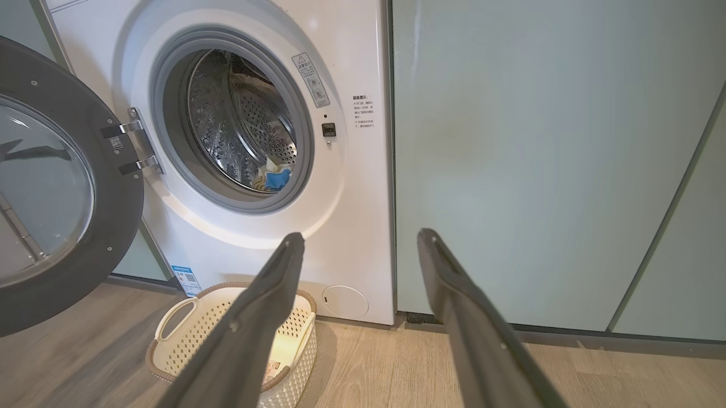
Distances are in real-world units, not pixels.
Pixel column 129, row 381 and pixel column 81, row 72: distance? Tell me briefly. 65.0 cm
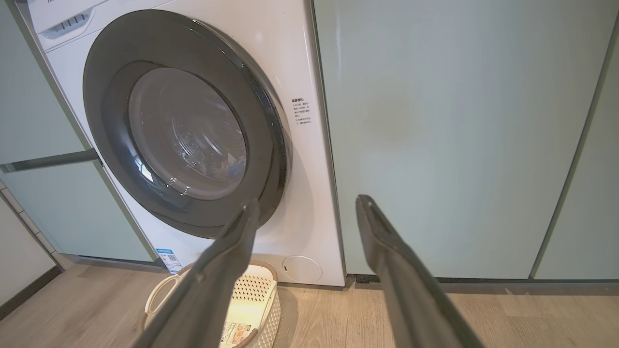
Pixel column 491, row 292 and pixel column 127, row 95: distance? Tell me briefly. 97.0 cm
